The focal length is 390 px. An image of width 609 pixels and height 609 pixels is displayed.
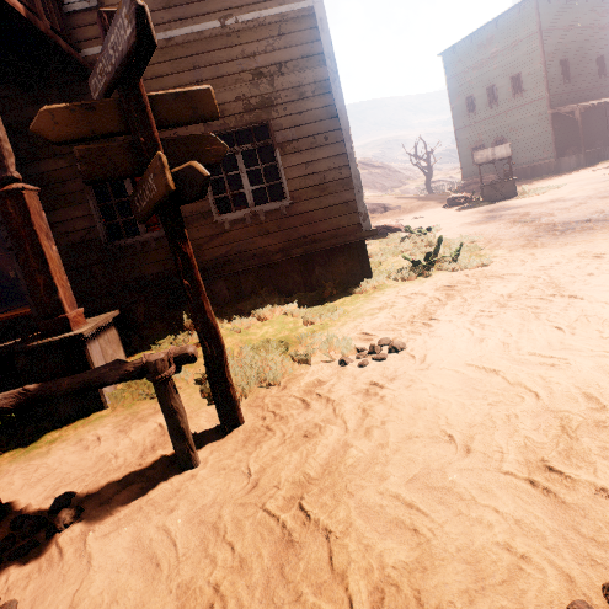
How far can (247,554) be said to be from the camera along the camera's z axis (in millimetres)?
2182

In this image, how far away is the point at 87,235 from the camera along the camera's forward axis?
690 centimetres

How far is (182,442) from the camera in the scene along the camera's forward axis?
3016mm

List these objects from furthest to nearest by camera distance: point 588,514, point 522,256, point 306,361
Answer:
1. point 522,256
2. point 306,361
3. point 588,514

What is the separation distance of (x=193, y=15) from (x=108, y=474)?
687 centimetres

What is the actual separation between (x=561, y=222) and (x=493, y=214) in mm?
4235

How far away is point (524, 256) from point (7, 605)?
24.5 feet

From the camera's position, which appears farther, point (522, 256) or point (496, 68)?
point (496, 68)

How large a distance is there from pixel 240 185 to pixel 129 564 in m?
17.5

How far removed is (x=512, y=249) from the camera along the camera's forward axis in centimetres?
756

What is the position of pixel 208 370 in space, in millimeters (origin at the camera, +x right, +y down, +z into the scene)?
(-795, 539, 3305)

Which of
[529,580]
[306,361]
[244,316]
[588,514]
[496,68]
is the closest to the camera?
[529,580]

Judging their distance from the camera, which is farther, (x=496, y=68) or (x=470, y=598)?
(x=496, y=68)

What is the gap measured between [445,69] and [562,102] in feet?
31.6

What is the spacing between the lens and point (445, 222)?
1444 centimetres

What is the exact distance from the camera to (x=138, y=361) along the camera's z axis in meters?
3.00

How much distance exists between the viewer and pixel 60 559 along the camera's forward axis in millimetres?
2517

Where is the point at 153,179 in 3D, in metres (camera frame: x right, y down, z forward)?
(-1.06, -0.88, 2.71)

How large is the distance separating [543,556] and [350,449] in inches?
48.8

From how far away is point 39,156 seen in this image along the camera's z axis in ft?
21.5

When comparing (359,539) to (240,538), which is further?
(240,538)

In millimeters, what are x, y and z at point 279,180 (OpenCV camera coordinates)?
(-450, -2275, 7020)

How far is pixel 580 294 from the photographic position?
14.7 ft
